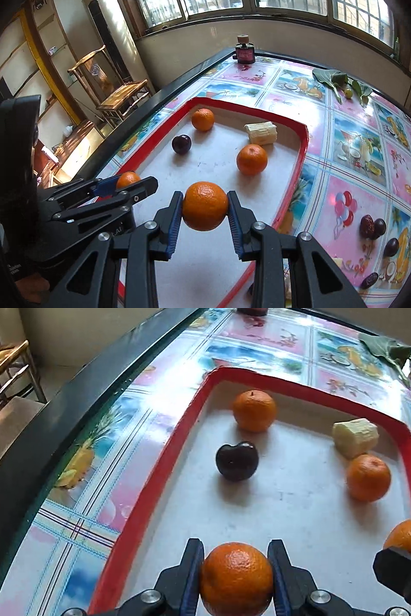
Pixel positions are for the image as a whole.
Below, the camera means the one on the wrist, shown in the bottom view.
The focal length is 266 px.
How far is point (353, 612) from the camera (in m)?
0.069
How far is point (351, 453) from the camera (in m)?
0.210
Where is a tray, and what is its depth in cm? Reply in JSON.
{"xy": [153, 484], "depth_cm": 15.7}
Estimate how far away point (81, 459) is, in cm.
19.0
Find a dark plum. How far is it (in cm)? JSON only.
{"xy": [237, 461], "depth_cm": 17.8}
